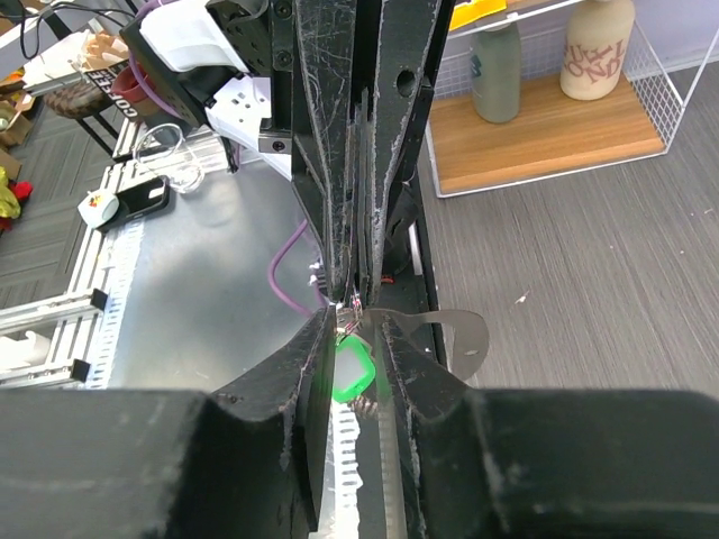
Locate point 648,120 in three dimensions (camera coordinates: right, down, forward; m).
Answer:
(0.385, -0.199, 0.583)

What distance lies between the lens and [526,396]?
0.114 ft

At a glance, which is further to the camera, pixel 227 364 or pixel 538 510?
pixel 227 364

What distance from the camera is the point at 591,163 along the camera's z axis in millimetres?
582

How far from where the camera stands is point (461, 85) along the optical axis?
0.685 metres

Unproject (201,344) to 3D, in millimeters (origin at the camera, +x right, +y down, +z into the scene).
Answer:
(-222, 105, 610)

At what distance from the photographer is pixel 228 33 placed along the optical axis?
0.297m

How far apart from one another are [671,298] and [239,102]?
20.56 inches

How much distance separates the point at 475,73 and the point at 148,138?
64.0 cm

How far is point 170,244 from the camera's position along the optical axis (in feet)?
2.370

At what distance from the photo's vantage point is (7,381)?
0.633m

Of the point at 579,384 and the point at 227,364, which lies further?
the point at 227,364

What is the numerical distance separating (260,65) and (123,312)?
20.60 inches

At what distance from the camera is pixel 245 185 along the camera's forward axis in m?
0.744

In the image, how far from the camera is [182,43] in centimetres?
40.0

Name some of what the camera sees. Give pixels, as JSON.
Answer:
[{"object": "keyring", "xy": [360, 303]}]

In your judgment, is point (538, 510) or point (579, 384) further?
point (579, 384)

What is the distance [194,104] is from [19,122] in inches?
116.37
